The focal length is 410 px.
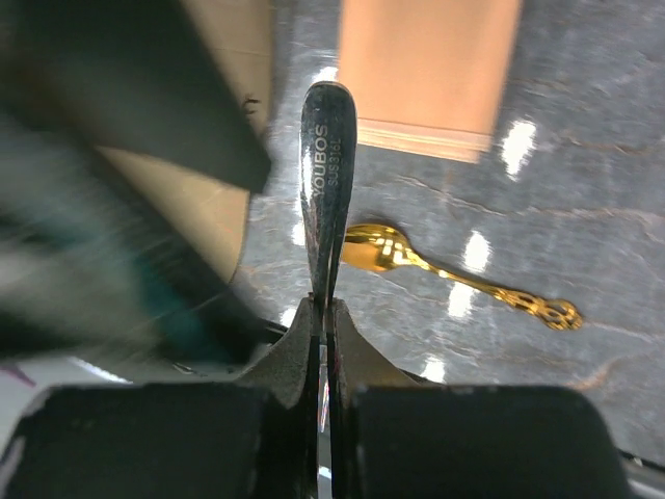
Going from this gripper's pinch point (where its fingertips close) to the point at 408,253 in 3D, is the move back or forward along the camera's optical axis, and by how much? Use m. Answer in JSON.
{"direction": "forward", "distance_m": 0.117}

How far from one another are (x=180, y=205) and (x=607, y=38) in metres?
0.258

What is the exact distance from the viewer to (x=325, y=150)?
10.0cm

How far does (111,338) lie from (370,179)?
21.6 centimetres

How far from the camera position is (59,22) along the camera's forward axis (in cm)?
8.6

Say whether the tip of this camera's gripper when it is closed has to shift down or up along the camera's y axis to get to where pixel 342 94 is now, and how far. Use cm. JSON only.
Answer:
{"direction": "up", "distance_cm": 5.7}

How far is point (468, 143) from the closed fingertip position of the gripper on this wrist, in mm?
116

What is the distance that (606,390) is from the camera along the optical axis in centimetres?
26.5

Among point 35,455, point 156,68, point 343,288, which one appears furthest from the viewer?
point 343,288

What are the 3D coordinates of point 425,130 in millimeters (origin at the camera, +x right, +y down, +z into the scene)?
(50, -63, 212)

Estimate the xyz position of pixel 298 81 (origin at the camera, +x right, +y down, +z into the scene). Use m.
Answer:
(-0.020, -0.104, 0.251)

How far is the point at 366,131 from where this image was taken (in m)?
0.222

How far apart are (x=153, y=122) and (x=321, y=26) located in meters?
0.169

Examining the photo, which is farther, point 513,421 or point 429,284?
point 429,284

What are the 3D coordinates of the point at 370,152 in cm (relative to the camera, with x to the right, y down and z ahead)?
(2.5, -6.1, 25.3)

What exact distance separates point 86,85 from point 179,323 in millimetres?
69

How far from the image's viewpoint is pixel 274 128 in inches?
10.52

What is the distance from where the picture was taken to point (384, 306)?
0.293 m

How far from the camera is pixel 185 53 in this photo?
93mm

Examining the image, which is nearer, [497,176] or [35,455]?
[35,455]

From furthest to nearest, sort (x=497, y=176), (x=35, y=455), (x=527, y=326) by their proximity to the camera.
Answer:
(x=527, y=326) → (x=497, y=176) → (x=35, y=455)

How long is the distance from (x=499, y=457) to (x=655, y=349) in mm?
287

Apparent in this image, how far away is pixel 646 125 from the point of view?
204 millimetres

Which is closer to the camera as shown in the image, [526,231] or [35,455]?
[35,455]

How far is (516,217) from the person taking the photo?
24.1 centimetres

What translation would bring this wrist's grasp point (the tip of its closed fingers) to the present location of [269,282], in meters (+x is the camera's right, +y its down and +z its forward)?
(-0.046, 0.004, 0.169)
